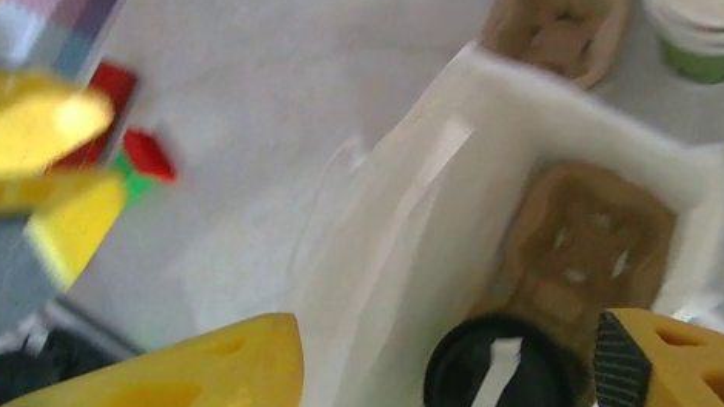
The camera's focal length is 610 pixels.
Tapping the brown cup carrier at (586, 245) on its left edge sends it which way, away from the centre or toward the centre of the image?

away from the centre

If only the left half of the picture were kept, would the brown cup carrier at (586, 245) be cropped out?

yes

